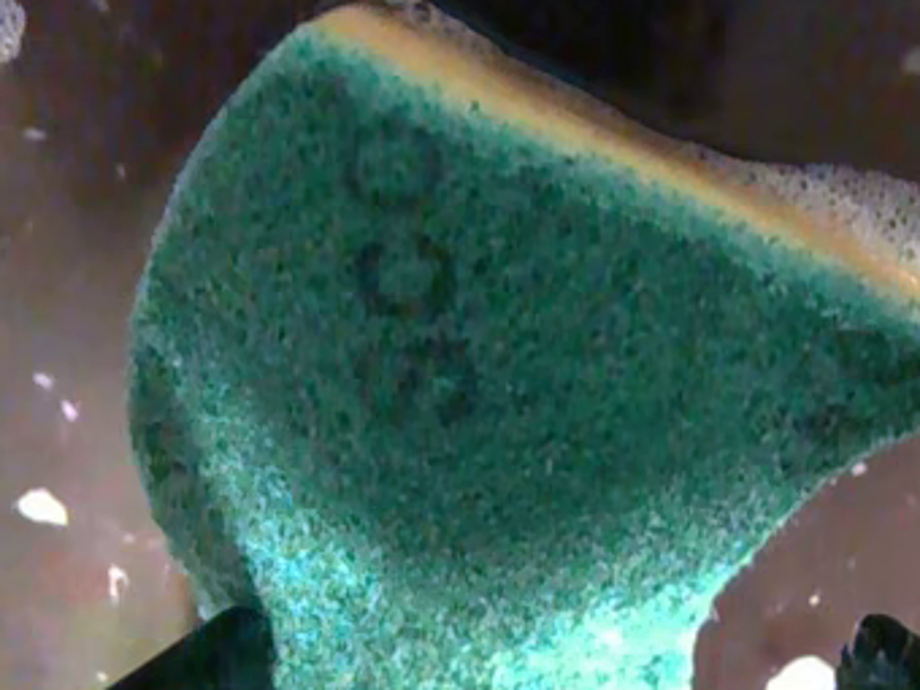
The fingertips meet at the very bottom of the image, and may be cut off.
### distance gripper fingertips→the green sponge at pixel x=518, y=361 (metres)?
0.038

